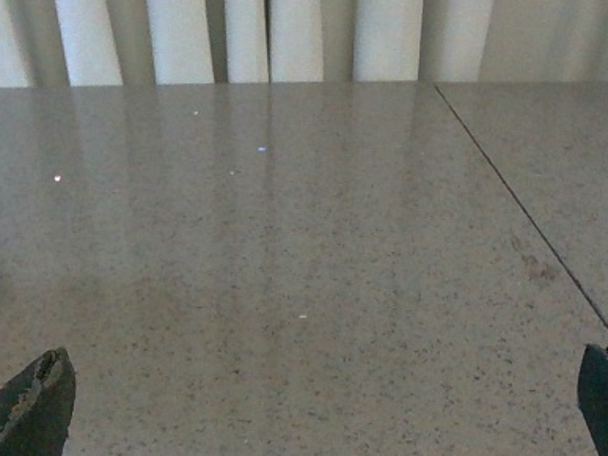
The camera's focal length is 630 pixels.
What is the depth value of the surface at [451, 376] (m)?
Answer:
The surface at [451, 376] sits about 0.322 meters away.
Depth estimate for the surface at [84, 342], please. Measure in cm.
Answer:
I'd say 33.4 centimeters.
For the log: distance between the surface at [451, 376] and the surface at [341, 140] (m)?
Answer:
Estimated: 0.303 meters.
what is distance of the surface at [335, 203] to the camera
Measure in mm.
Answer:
About 474 millimeters from the camera.
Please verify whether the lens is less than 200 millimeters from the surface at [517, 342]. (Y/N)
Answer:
N
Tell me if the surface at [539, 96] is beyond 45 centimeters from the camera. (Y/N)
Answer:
Y
